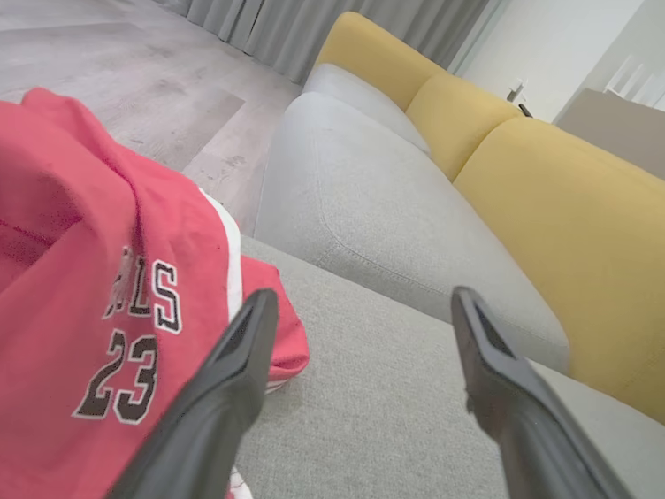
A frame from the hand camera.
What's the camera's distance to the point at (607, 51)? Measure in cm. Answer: Close to 164.8 centimetres.
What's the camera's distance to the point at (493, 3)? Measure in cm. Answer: Close to 311.5 centimetres.
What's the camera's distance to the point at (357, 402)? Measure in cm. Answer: Close to 27.9 centimetres.
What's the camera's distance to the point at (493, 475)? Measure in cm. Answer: Close to 28.0 centimetres.
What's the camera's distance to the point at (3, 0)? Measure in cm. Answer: Close to 167.0 centimetres.
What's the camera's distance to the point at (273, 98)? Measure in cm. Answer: Close to 261.7 centimetres.
